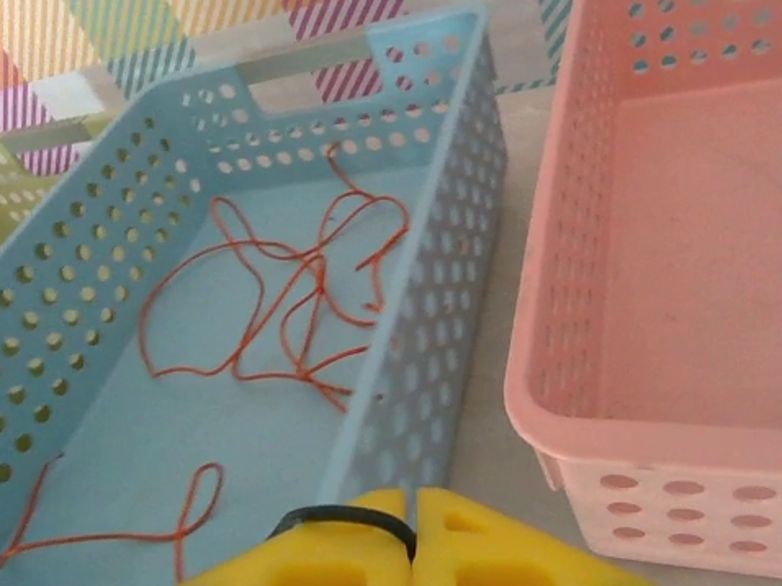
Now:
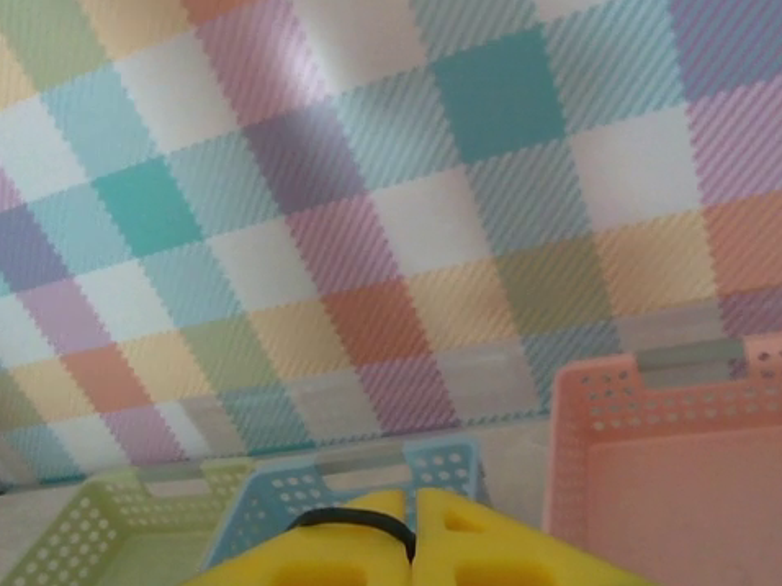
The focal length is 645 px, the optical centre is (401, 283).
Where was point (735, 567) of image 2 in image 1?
out of view
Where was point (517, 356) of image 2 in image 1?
out of view
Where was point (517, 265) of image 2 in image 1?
out of view
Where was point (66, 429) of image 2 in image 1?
out of view
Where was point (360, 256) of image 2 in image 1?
out of view
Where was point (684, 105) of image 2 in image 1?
out of view
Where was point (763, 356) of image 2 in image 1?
out of view
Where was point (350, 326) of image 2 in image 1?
out of view
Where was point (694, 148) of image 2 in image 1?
out of view
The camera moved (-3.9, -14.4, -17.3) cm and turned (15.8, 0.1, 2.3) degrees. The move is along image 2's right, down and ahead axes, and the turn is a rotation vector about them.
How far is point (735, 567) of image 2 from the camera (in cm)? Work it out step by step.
In image 1: out of view, so can't triangulate
Depth ≈ 42.0 cm
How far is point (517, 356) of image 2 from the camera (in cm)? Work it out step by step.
In image 1: out of view, so can't triangulate
Depth ≈ 61.9 cm
